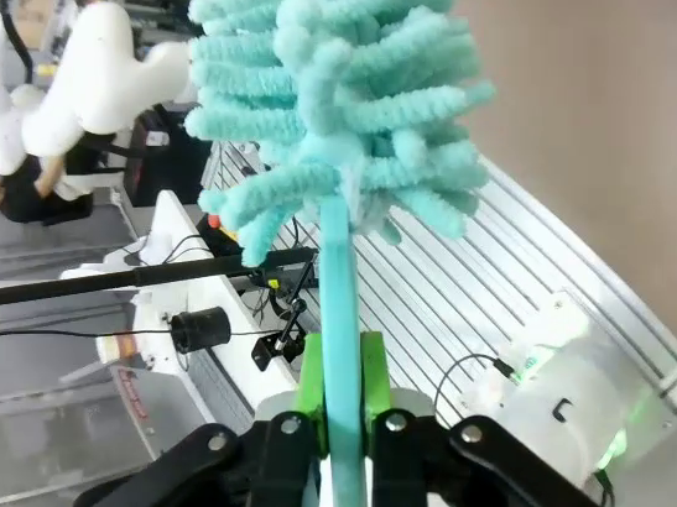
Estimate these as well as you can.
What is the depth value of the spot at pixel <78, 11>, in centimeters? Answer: About 191.2 cm from the camera.
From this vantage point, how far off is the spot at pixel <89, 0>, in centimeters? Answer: 177.8 cm or so.
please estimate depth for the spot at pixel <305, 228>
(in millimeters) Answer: The depth is 832 mm.
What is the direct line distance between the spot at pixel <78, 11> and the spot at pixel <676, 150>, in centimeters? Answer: Best guess: 267.2 cm.
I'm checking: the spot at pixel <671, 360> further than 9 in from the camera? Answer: yes
